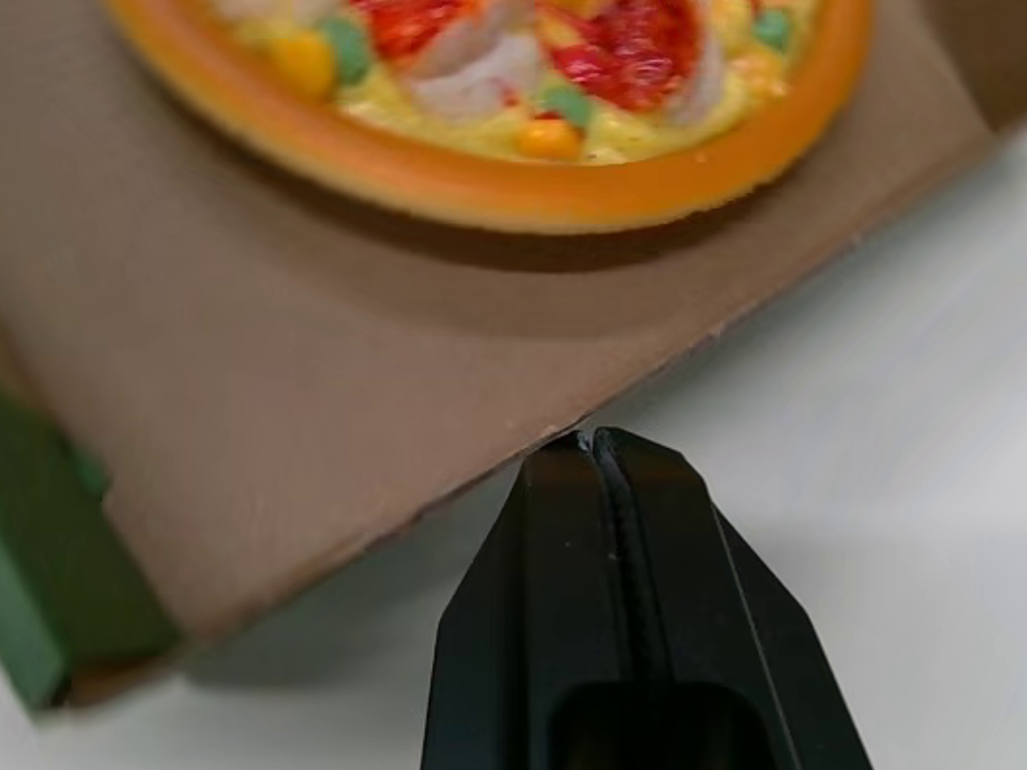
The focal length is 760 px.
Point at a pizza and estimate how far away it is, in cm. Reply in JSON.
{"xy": [524, 39], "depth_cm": 13.5}
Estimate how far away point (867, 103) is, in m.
0.174
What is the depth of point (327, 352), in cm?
12.9
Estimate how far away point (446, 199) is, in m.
0.122
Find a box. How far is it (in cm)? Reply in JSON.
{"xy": [288, 363], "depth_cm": 12.7}
